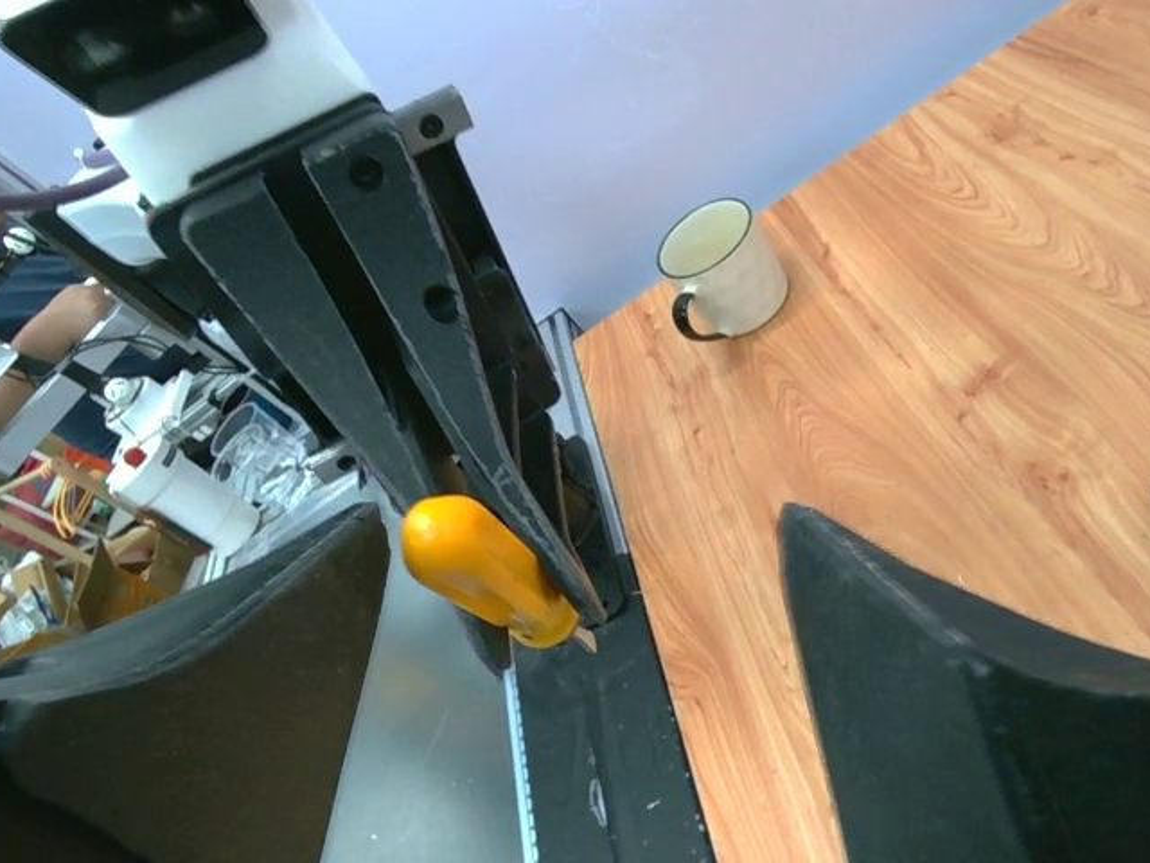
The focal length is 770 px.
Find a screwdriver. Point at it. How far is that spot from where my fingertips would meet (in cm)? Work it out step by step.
Where the fingertips would meet: at (557, 520), depth ≈ 14.9 cm
Screwdriver: at (466, 556), depth ≈ 15.7 cm
Forward = object depth − fingertip depth = 15.7 − 14.9 = 0.8 cm
Right of the fingertips ≈ -1.9 cm
Down from the fingertips ≈ 0.8 cm
Distance = √(forward² + right² + down²) = √(0.8² + (-1.9)² + 0.8²) = 2.2 cm
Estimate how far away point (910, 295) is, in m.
0.60
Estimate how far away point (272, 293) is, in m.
0.17
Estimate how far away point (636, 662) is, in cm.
54.6
